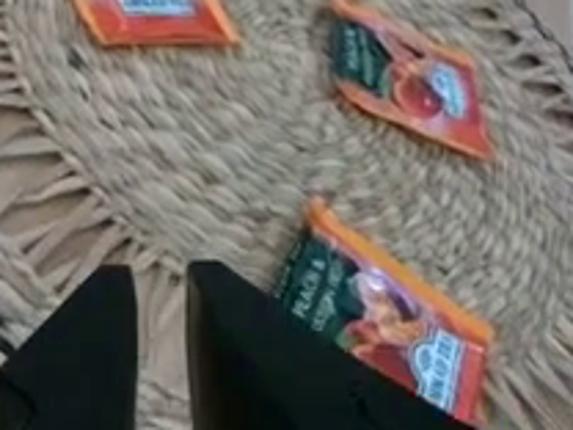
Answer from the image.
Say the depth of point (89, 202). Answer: 0.264 m
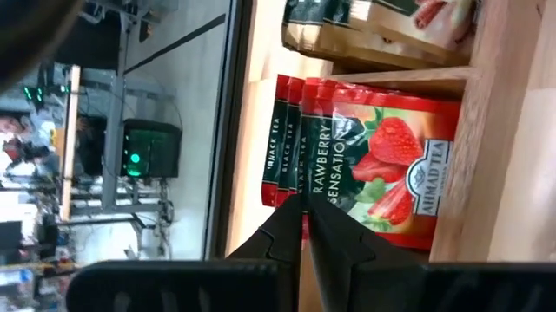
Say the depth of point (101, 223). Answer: 2.554 m
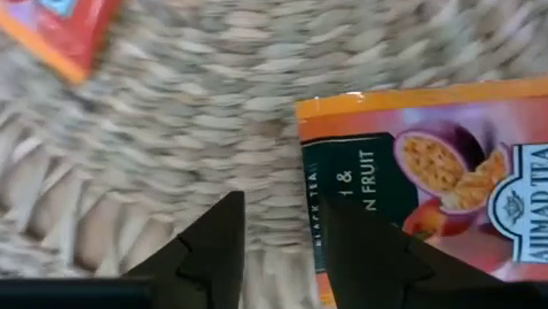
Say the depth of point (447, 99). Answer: 0.100 m
